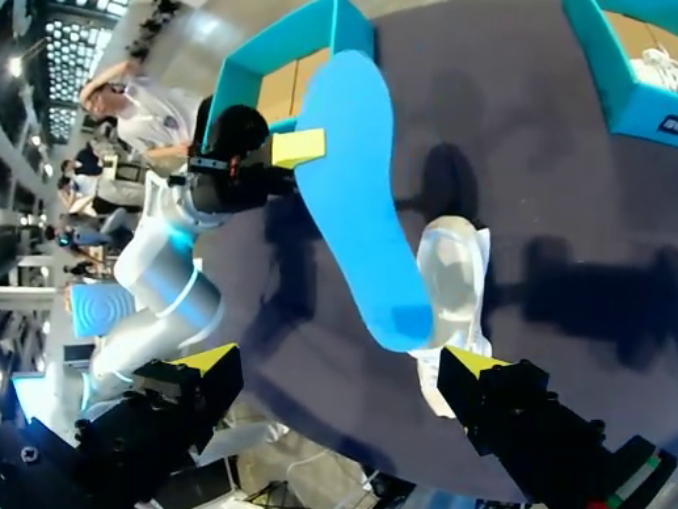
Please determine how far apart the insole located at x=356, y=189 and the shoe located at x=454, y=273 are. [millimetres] Roughly 206 millimetres.
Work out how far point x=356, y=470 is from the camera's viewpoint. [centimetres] Roughly 136.8 centimetres.
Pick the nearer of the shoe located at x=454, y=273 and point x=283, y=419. The shoe located at x=454, y=273.
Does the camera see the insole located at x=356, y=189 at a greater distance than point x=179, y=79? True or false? False.
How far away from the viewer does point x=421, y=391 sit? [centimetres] Roughly 40.7 centimetres.
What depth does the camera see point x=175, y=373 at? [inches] Roughly 2.8 inches.
